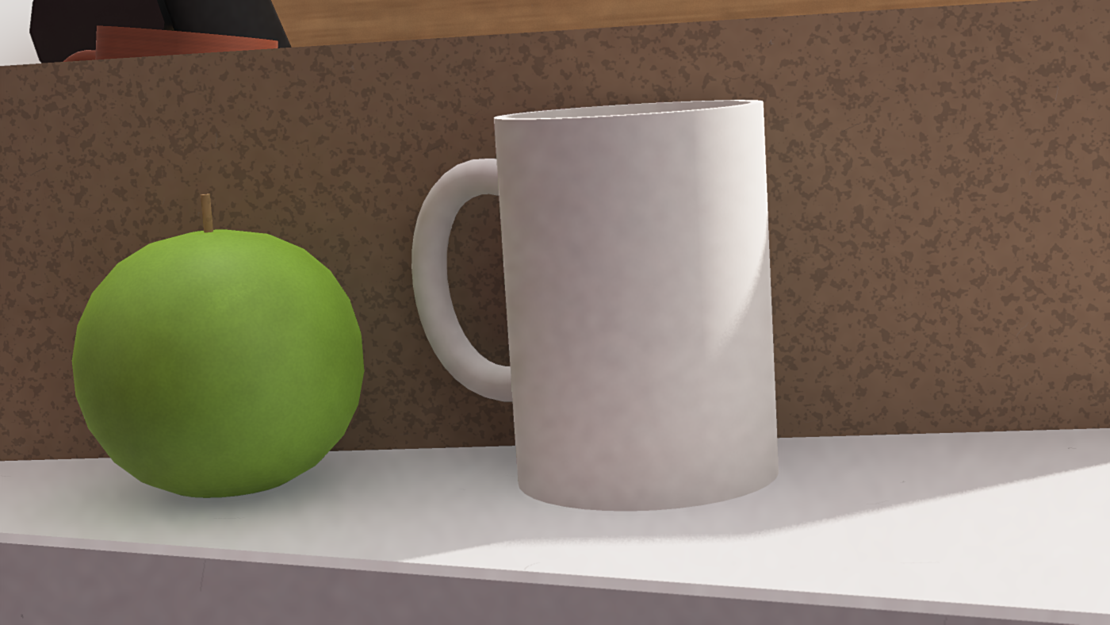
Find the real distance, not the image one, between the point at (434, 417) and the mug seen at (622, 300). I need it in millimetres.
around 108 millimeters
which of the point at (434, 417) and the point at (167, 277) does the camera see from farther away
the point at (434, 417)
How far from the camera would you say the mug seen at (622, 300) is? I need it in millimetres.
around 417 millimeters
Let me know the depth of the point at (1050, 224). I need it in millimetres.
around 473 millimeters
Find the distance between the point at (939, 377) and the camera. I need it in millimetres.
around 483 millimeters
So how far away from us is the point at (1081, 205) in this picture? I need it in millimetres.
around 471 millimeters
